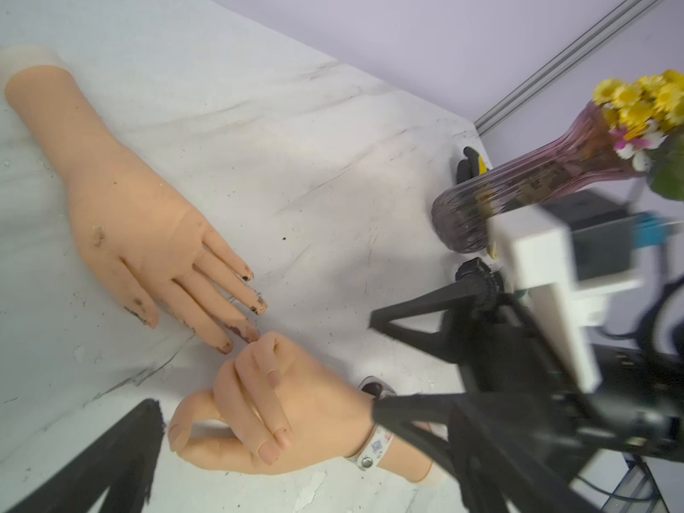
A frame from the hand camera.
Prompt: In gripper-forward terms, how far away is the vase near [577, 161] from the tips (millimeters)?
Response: Around 277 mm.

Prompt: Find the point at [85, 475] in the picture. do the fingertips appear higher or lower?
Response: Higher.

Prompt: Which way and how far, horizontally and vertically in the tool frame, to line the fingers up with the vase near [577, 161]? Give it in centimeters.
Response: 31.1 cm right, 2.7 cm up.

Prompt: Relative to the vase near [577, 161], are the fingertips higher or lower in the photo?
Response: Lower.

